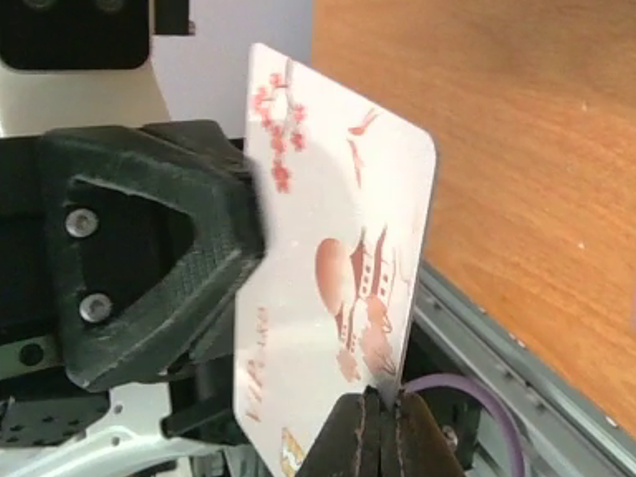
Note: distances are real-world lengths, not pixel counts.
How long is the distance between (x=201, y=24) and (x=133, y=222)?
0.50 meters

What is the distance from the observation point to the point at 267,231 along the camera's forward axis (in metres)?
0.12

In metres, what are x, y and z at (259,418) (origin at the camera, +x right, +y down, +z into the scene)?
(-0.012, 0.037, 0.137)

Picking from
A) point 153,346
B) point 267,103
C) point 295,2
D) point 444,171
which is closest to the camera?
point 267,103

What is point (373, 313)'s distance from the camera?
0.09m

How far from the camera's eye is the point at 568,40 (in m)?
0.27

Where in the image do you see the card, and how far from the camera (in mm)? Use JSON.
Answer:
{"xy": [340, 250], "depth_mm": 99}

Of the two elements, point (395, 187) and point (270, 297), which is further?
point (270, 297)

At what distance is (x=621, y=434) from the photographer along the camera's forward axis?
29.2 centimetres

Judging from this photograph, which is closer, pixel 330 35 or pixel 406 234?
pixel 406 234

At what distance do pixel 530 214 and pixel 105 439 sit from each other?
27.7cm

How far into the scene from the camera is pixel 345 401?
90 mm

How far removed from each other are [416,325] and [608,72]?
22.2 centimetres

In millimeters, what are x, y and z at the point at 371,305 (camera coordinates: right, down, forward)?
(8, 10, 94)

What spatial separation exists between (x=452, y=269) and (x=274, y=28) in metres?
0.36

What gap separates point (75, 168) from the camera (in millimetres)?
158

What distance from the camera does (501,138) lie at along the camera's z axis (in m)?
0.33

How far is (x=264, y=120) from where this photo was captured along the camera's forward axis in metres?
0.11
